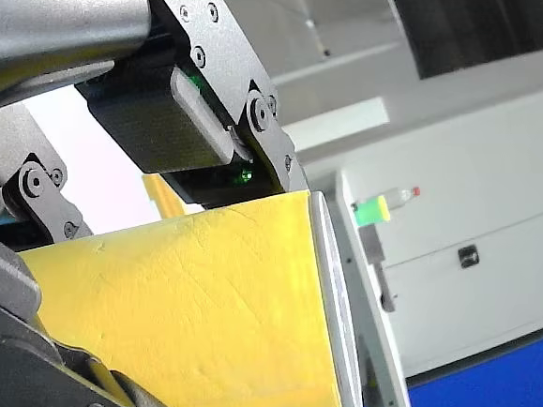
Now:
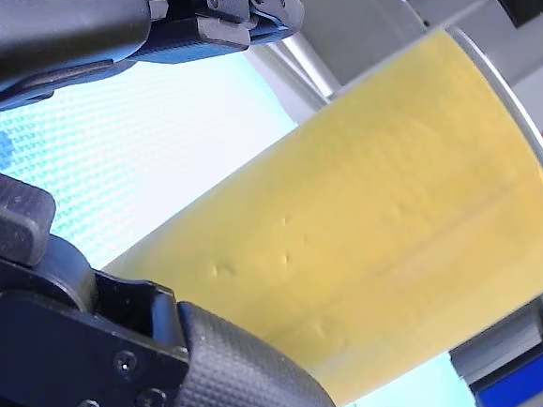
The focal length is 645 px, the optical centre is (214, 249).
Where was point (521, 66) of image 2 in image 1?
[413, 117]
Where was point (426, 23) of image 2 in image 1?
[325, 53]
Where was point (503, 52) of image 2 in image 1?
[397, 100]
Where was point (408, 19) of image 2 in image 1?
[308, 44]
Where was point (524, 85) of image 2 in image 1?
[410, 137]
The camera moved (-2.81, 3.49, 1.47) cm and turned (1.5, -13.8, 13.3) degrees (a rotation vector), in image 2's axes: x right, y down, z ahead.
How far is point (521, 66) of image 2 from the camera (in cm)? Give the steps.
Match in image 1: (413, 117)
Lens distortion: too large to triangulate
Depth ≈ 211.7 cm
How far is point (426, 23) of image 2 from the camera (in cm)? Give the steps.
Match in image 1: (325, 53)
Lens distortion: too large to triangulate
Depth ≈ 223.1 cm
